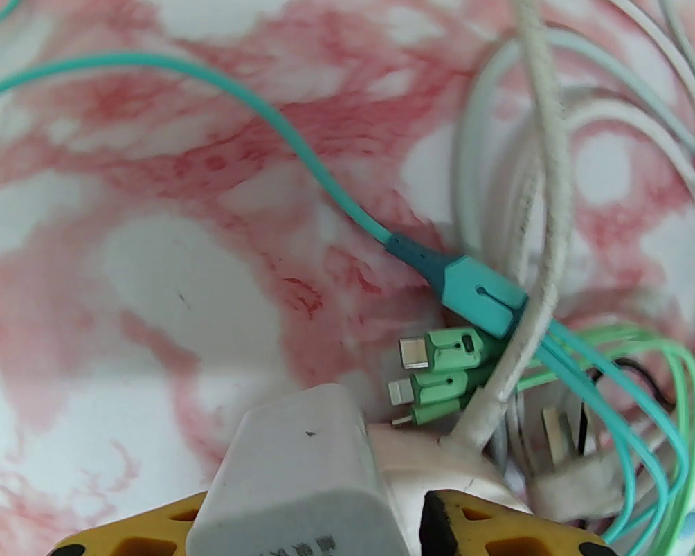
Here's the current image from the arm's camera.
Prompt: Depth estimate for the white charger plug near column 293, row 464, please.
Response: Looks like 63 mm.

Prompt: Between the spot at pixel column 529, row 522 and the spot at pixel column 457, row 34, what's closest to the camera?
Response: The spot at pixel column 529, row 522, I think.

Prompt: Estimate the camera's range to the spot at pixel column 102, row 77.
Response: It's 112 mm away.

Prompt: What's the distance from my viewpoint to the spot at pixel column 513, row 514?
Response: Maybe 75 mm.

Prompt: What is the distance between the white charger plug near column 293, row 464 and the spot at pixel column 378, row 23, measured point to point?
Response: About 120 mm, straight-line.

Prompt: Give the depth of the spot at pixel column 673, row 523 relative to the camera.
Response: Roughly 123 mm.

